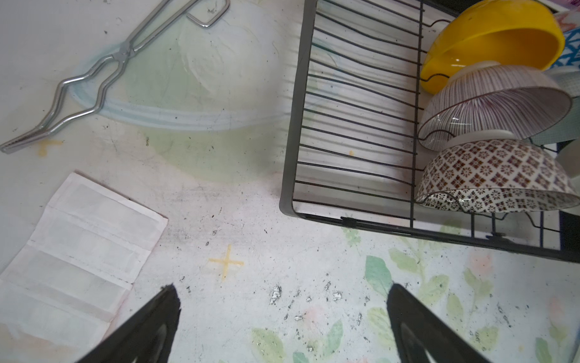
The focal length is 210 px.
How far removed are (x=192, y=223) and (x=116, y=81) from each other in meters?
0.144

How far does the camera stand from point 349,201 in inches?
9.86

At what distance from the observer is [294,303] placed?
8.86 inches

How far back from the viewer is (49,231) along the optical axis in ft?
0.570

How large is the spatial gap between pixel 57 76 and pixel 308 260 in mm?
286

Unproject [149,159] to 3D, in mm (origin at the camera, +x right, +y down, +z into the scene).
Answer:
(-133, -20, 199)

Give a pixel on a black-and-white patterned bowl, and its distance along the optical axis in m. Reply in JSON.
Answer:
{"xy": [494, 171], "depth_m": 0.179}

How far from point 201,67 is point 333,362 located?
32.2cm

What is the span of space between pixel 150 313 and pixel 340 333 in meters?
0.222

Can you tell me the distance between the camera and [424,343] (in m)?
0.077

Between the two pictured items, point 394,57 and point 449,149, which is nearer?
point 449,149

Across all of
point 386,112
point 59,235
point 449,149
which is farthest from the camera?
point 386,112

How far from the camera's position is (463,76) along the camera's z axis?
0.695ft

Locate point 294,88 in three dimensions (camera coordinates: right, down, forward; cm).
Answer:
(0.5, -10.0, 24.3)

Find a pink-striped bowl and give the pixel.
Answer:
(491, 102)

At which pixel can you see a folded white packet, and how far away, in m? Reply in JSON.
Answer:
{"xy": [73, 250], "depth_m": 0.177}

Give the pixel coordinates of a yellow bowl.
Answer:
[491,36]

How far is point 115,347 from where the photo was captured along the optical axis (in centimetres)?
6.0

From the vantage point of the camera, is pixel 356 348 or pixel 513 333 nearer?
pixel 356 348

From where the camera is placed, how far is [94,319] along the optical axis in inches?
6.98

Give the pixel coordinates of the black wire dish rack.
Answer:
[289,158]

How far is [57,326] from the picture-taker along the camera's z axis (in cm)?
17.1
